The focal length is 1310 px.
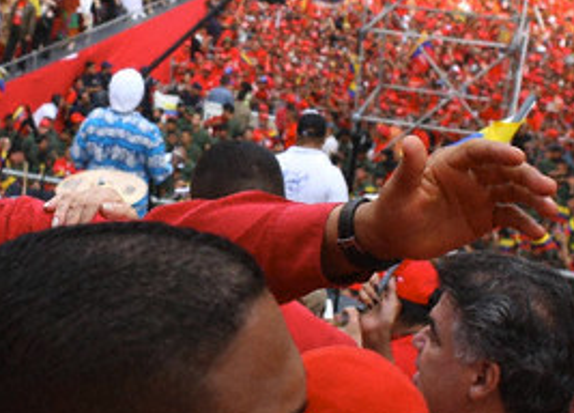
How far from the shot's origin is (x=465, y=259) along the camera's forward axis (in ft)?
9.73

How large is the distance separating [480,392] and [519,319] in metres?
0.18

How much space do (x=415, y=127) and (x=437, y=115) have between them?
2.14 m

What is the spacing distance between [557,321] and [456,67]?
14.5 m

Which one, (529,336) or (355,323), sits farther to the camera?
(355,323)

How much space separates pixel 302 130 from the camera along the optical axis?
20.9 ft

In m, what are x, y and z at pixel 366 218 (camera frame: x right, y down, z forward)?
(0.11, 0.02, 1.82)

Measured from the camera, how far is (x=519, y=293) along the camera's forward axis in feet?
9.35

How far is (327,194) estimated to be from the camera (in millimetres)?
5757

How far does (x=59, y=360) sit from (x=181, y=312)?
0.11 m

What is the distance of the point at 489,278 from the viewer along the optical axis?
9.51 feet

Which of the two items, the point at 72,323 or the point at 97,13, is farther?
the point at 97,13

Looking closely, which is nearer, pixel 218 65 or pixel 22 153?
pixel 22 153

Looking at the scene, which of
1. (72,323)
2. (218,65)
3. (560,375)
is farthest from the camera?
(218,65)

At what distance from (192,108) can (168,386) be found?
13320mm

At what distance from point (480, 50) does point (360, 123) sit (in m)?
6.39

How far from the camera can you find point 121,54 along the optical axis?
18342 millimetres

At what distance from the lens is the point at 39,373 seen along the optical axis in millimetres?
1076

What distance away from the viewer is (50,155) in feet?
34.6

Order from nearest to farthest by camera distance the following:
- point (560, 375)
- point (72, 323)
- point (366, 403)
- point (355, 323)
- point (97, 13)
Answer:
1. point (72, 323)
2. point (366, 403)
3. point (560, 375)
4. point (355, 323)
5. point (97, 13)

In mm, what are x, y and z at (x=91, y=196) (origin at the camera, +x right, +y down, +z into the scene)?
(-316, -16, 2094)

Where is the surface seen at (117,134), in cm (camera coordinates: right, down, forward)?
(-83, -35, 630)

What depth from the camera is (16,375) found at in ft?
3.56
